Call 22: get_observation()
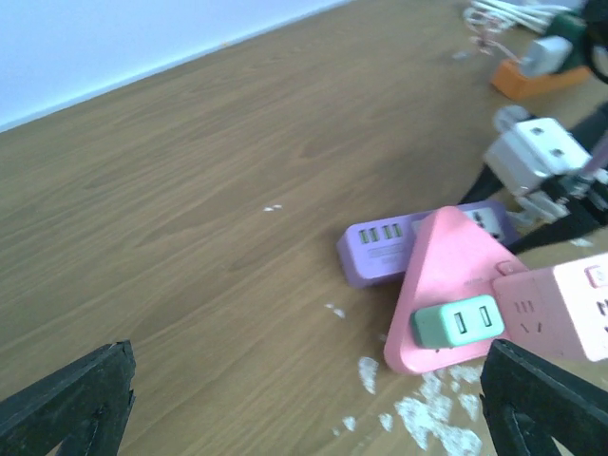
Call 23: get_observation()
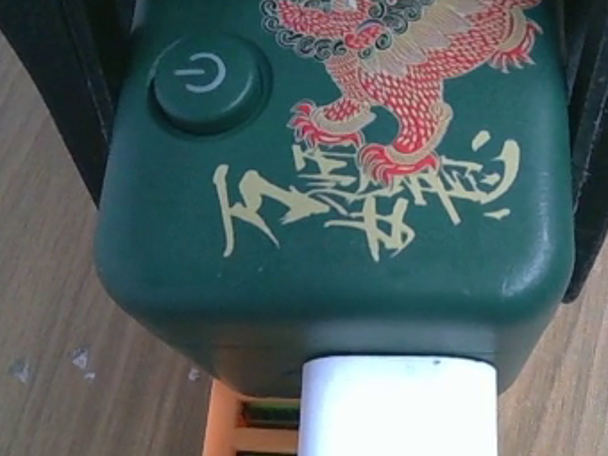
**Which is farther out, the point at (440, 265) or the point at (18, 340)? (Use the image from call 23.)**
the point at (18, 340)

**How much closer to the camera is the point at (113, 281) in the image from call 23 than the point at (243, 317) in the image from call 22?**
22.2 cm

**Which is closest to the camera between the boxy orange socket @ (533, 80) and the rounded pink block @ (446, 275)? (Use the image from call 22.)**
the rounded pink block

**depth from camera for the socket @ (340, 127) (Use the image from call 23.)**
8.4 cm

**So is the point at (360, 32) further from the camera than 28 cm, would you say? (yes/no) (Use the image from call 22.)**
yes

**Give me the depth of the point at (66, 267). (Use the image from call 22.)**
31.5 cm

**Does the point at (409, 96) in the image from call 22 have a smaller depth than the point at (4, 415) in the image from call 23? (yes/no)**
no

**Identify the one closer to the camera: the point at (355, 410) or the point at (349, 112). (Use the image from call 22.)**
the point at (355, 410)

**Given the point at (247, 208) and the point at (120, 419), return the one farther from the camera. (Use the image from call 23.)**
the point at (120, 419)

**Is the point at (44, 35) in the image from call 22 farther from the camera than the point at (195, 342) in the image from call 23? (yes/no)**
yes

